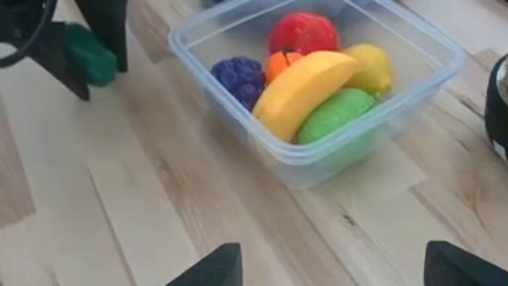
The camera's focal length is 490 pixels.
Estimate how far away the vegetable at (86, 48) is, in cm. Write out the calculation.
Real span ≈ 5.3 cm
Opposite edges: (68, 23), (110, 81)
Span in pixels = sqrt((110 - 68)^2 + (81 - 23)^2) = 72 px
Distance from the camera = focal length * real span / span in pixels = 490 * 5.3 / 72 = 36.1 cm
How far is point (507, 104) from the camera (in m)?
0.327
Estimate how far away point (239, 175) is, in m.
0.370
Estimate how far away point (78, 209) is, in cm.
35.0
